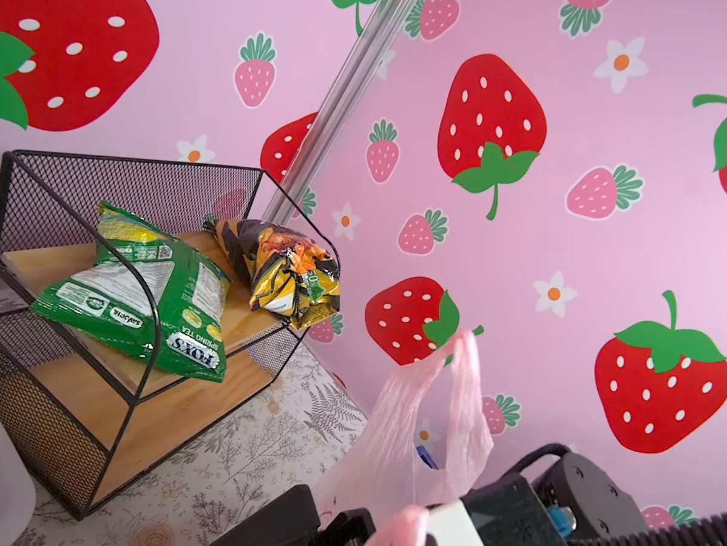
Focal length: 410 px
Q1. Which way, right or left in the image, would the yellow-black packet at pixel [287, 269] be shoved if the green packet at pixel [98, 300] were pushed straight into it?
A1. right

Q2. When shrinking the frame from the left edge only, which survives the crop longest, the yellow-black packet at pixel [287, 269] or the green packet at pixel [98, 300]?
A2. the yellow-black packet

